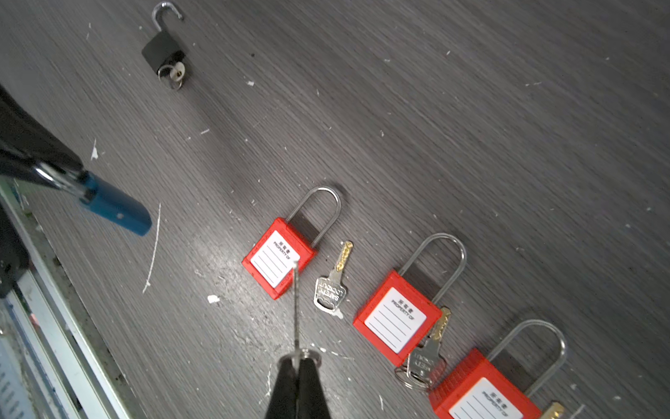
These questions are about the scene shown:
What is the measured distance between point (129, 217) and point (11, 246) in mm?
247

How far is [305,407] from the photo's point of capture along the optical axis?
0.071m

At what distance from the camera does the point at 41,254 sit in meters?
0.258

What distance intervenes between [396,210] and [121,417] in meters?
0.299

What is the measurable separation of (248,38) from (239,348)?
0.251 metres

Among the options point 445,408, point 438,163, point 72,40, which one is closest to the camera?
point 445,408

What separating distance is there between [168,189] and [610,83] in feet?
1.102

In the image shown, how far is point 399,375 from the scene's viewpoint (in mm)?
205

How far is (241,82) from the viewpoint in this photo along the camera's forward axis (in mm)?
240

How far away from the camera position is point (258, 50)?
24.0 cm

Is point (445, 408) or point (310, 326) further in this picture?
point (310, 326)

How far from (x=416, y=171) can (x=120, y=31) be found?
0.319m

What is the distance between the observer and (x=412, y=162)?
21.6 cm

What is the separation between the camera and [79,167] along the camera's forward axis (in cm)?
13.4

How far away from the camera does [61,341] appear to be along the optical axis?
24.4 centimetres

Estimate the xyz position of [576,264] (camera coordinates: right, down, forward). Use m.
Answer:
(0.151, 0.032, 0.198)

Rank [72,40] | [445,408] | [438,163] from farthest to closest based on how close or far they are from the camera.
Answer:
[72,40] > [438,163] > [445,408]

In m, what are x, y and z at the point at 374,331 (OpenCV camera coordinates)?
(0.024, 0.076, 0.190)

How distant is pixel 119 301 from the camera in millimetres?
241

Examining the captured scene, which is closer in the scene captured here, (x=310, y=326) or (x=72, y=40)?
(x=310, y=326)

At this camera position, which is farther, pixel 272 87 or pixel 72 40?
pixel 72 40

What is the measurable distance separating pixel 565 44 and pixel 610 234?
0.119 m

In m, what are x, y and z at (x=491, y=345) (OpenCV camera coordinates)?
(0.102, 0.084, 0.200)
